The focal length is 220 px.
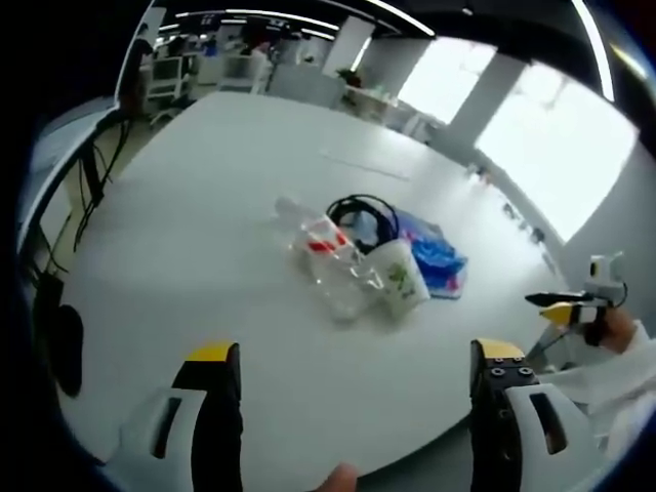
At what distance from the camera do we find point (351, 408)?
178 mm

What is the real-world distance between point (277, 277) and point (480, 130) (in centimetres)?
316.6

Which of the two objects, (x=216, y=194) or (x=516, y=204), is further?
(x=516, y=204)

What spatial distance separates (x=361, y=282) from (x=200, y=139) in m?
0.475

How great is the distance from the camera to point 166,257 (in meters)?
0.192

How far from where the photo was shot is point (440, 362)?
0.828 feet

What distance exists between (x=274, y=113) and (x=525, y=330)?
39.31 inches

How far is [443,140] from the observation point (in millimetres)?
2787

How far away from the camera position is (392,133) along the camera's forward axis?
1.014 m

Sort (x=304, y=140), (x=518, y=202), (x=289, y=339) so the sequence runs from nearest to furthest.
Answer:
(x=289, y=339) < (x=304, y=140) < (x=518, y=202)

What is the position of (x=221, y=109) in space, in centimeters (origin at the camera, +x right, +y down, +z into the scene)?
(-42.4, -47.4, 51.4)

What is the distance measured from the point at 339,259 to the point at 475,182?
127.9cm

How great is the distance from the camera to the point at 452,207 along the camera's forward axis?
2.088ft

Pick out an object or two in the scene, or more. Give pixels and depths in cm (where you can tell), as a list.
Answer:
- clear plastic bottle [328,262]
- white paper cup [400,280]: 24.4 cm
- thin strip [362,166]: 54.4 cm
- big white table [205,205]: 26.3 cm
- coiled black cable [359,208]

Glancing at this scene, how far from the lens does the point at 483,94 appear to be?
201.8 cm

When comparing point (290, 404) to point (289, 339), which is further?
point (289, 339)

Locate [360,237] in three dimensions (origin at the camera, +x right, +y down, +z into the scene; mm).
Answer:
(16, -22, 329)

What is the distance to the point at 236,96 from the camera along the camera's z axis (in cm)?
64.4
